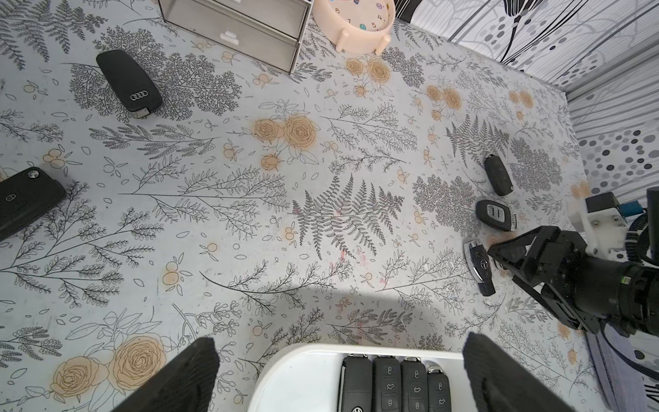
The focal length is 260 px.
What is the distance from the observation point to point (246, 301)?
0.864ft

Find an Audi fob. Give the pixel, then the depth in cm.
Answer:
(129, 85), 25.3 cm

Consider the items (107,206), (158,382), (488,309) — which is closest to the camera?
(158,382)

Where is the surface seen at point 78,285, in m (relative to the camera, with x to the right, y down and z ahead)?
(-0.211, 0.062, 0.224)

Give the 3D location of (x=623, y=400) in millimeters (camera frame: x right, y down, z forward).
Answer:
(454, 280, 389)

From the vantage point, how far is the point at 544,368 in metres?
0.377

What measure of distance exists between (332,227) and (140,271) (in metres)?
0.193

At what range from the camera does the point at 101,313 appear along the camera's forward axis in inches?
8.85

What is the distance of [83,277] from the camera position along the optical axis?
0.741 ft

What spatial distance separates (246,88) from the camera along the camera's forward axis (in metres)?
0.315

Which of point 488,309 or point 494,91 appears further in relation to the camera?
point 494,91

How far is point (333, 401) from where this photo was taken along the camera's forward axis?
0.267m

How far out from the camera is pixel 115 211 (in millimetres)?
244

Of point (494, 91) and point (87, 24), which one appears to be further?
point (494, 91)

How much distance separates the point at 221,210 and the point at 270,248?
64 millimetres

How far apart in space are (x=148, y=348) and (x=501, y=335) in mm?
426

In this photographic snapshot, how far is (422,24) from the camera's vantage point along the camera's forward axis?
0.480 metres

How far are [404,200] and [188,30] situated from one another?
1.096 feet
